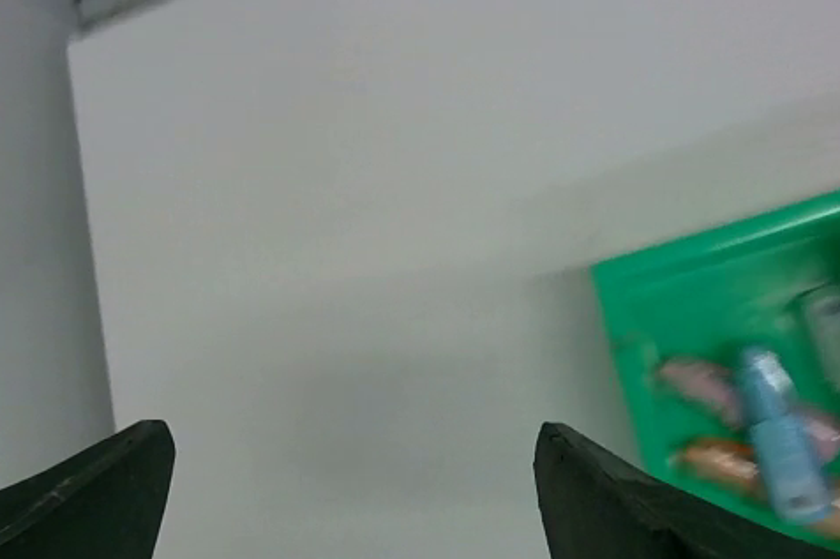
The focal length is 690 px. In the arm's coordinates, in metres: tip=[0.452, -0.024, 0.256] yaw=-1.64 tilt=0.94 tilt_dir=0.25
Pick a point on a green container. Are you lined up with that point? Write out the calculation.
Green container: at (715, 291)
Going straight down, the gripper lands at: (552, 383)
Error right in the picture ≈ 0.081 m
Error up in the picture ≈ 0.046 m
Picture right, in the arm's axes = (cos(yaw), sin(yaw)) = (cos(-1.64), sin(-1.64)) = (-0.069, -0.998)
Picture up, in the arm's axes = (-sin(yaw), cos(yaw)) = (0.998, -0.069)
Move = error right * picture right + error up * picture up = 0.081 * (-0.069, -0.998) + 0.046 * (0.998, -0.069) = (0.040, -0.084) m
Target = tip + move = (0.452, -0.024) + (0.040, -0.084) = (0.492, -0.108) m
Length of the move = sqrt(0.040^2 + (-0.084)^2) = 0.093 m
Lined up (within 0.02 m)? 0.093 >= 0.02, so no
